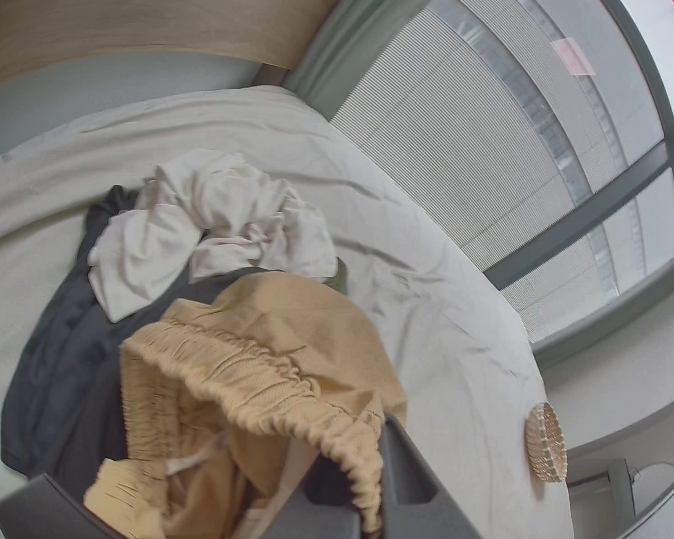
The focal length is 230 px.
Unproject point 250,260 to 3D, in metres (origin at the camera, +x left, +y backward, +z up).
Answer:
(0.098, -0.260, 0.011)

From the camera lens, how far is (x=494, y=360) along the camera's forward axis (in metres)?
0.617

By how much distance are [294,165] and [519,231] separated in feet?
4.503

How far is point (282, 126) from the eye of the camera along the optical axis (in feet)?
2.037

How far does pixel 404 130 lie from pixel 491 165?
0.490m

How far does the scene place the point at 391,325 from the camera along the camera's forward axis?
0.405 meters

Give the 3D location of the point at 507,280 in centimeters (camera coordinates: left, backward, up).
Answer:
(-106.9, -124.7, -5.3)

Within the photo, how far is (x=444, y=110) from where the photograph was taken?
0.930m

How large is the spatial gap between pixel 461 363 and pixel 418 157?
100.8 centimetres

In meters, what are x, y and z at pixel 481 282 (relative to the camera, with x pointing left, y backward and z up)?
(-0.751, -1.082, -0.057)

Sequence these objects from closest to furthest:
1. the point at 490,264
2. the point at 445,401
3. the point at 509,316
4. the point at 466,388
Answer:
the point at 445,401
the point at 466,388
the point at 509,316
the point at 490,264

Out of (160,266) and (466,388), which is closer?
(160,266)

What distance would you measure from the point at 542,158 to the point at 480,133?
38.8 cm

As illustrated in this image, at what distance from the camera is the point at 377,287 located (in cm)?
44.4

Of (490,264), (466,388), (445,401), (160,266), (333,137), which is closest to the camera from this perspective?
(160,266)

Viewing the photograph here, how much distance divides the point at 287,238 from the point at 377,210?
43.4 centimetres

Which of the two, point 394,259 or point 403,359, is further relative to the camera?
point 394,259

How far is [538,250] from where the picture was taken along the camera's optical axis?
44.08 inches

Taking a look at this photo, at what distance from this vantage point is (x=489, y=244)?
1275 mm

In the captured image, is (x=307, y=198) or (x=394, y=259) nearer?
(x=307, y=198)

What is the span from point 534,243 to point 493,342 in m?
0.942

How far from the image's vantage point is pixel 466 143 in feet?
3.245

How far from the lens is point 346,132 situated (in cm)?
108.8
